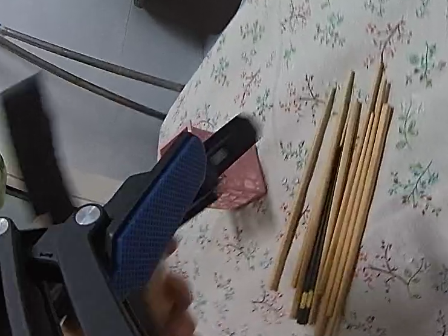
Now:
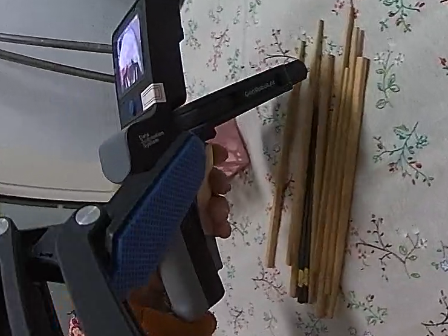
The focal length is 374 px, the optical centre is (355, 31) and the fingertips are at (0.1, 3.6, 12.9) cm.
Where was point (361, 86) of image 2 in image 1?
[384, 129]
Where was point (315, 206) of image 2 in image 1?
[328, 233]
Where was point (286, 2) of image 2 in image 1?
[322, 53]
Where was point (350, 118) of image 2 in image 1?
[371, 156]
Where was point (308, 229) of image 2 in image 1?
[318, 254]
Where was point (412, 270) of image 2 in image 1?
[414, 292]
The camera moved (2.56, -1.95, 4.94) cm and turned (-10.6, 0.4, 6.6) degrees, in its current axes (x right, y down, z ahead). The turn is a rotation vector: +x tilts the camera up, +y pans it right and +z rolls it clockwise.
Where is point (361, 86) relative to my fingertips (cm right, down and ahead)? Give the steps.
In image 1: (384, 129)
Lens distortion: too large to triangulate
Depth by eye ~ 29.2 cm
Right of the camera = (x - centre x) * depth / focal length = (361 - 355) * 29.2 / 374 = 0.5 cm
Down from the camera = (y - centre y) * depth / focal length = (86 - 31) * 29.2 / 374 = 4.3 cm
Offset = (right, down, depth) - fingertips = (0.5, 4.3, 29.2) - (0.1, 3.6, 12.9) = (0.4, 0.7, 16.3) cm
Would the fingertips close on that exact spot? no
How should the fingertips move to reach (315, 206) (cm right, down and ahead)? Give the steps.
In image 1: (328, 233)
Lens distortion: too large to triangulate
Depth by eye ~ 29.8 cm
Right of the camera ~ -3.5 cm
Down from the camera ~ 15.2 cm
Offset = (right, down, depth) - fingertips = (-3.5, 15.2, 29.8) - (0.1, 3.6, 12.9) = (-3.6, 11.6, 16.9) cm
Would the fingertips close on that exact spot? no
